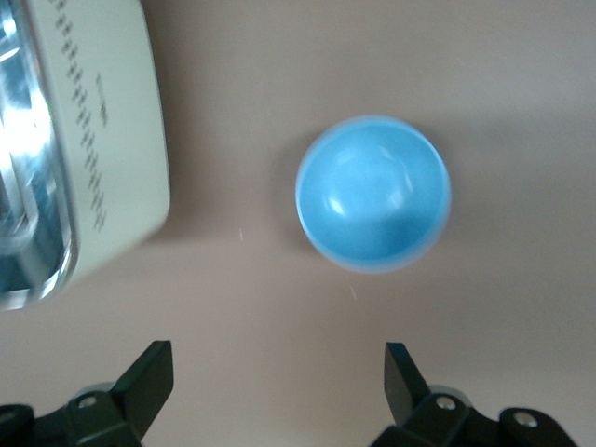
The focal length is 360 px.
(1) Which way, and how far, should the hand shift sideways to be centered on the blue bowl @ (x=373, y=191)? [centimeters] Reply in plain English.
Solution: Something like 8.2 centimeters right.
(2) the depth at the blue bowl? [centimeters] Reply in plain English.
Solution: It's roughly 35.6 centimeters from the lens.
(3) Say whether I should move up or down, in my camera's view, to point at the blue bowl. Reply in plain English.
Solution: Go up.
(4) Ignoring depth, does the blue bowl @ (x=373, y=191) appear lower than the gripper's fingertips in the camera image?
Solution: No.
